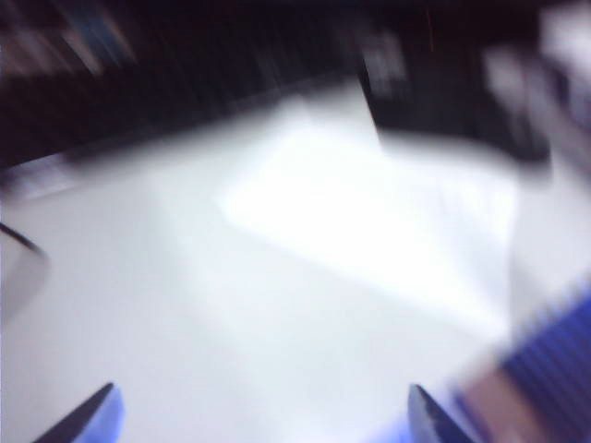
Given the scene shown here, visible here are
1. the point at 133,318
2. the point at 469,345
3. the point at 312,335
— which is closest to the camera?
the point at 133,318

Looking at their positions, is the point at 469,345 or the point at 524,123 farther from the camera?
the point at 524,123

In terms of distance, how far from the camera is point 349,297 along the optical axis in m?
0.367

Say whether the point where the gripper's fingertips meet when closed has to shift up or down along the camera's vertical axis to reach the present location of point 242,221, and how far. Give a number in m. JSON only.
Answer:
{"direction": "up", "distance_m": 0.039}

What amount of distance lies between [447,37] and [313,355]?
0.613 metres

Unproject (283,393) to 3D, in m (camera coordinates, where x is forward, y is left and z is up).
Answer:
(0.300, 0.014, -0.122)

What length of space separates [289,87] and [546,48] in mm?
439

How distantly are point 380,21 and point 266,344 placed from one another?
558 millimetres

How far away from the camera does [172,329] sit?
12.14 inches

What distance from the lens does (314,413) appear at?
0.297m

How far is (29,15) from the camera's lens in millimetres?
437

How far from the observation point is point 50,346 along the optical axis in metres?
0.279

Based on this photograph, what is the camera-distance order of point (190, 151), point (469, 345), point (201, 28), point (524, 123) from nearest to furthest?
point (469, 345), point (190, 151), point (201, 28), point (524, 123)

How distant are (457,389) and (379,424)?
0.267 ft

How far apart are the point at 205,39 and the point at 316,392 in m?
0.410

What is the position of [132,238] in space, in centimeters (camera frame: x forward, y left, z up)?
(34.9, 14.2, -1.3)

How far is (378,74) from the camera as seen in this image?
646mm

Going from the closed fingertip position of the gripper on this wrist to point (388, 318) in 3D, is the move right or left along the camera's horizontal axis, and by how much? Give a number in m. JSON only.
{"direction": "right", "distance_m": 0.083}

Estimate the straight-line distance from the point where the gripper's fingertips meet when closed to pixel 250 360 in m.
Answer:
0.225

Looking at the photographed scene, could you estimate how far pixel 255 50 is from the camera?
20.27 inches

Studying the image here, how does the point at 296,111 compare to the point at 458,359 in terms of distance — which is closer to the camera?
the point at 458,359

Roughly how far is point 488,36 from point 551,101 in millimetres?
157

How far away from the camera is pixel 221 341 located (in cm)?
31.2

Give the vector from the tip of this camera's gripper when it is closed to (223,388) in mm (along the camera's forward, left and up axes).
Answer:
(196, 46, -77)

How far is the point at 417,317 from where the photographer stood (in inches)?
14.68

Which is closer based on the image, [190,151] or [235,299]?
[235,299]

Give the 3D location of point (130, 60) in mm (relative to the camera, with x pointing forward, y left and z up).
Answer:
(435, 178, 168)
